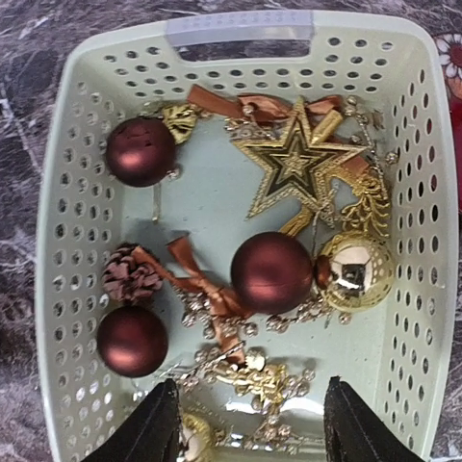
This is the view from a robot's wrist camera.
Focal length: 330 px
In the picture, is moving to the gold ball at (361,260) from the centre a move away from or towards the right edge?
towards
If the gold ball and the dark red bauble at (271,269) traded places, would the gold ball end up to the left or right of the dark red bauble?
left
